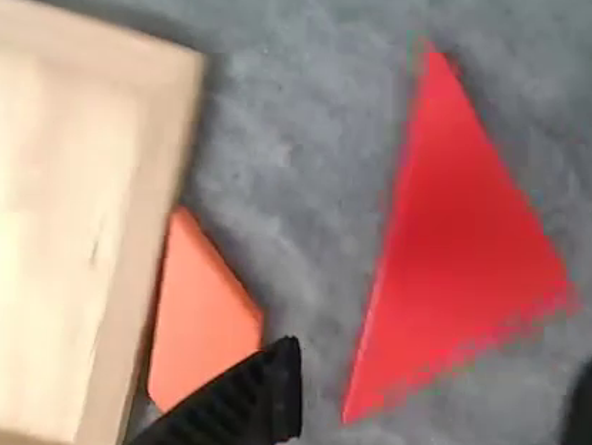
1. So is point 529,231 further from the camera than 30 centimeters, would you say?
No
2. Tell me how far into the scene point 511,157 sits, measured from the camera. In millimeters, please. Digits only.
161
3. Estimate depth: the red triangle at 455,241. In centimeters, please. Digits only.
15.9
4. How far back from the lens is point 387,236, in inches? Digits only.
6.4
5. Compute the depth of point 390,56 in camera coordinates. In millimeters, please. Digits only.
155
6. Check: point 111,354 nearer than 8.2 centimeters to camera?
No
